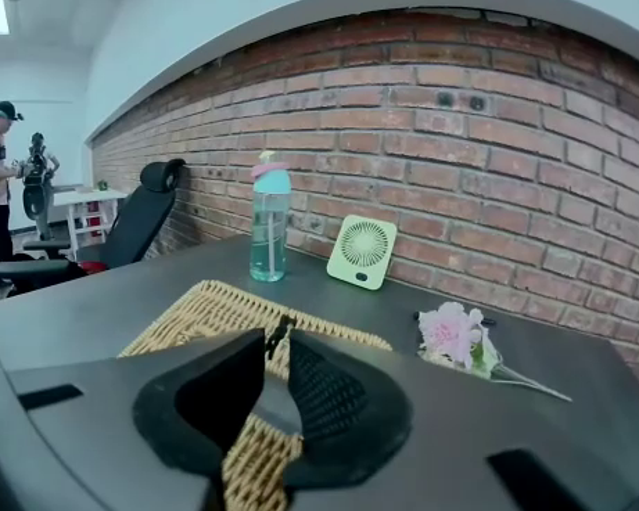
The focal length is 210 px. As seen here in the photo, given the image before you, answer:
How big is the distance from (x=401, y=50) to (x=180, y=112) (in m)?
0.984

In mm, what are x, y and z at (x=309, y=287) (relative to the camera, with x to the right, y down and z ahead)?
(-20, 70, 461)

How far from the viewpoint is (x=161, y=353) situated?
6.3cm

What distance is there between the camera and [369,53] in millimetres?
392

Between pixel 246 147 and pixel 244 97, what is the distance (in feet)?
0.610

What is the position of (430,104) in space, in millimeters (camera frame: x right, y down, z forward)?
(268, -331, 391)

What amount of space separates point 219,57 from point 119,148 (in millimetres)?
1566

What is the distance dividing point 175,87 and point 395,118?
1.096 metres

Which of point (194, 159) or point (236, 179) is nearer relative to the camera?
point (236, 179)

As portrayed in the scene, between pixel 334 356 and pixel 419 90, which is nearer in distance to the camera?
pixel 334 356

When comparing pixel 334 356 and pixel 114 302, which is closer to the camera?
pixel 334 356

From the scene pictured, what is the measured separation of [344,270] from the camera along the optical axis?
50.5cm

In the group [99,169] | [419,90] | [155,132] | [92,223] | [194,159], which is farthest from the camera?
[99,169]

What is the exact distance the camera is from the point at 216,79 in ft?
1.960

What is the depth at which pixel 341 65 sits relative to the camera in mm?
430

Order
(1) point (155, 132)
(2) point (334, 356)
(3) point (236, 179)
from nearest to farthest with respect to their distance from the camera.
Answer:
(2) point (334, 356) < (3) point (236, 179) < (1) point (155, 132)

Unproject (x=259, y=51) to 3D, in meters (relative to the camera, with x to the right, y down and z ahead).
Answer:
(-0.173, -0.687, 0.494)

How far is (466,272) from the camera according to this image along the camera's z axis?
1.542ft

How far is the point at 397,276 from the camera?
1.789ft

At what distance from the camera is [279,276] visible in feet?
1.530

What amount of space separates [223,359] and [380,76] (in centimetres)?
61.2

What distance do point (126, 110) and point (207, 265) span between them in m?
1.649

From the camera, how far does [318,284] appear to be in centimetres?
47.7
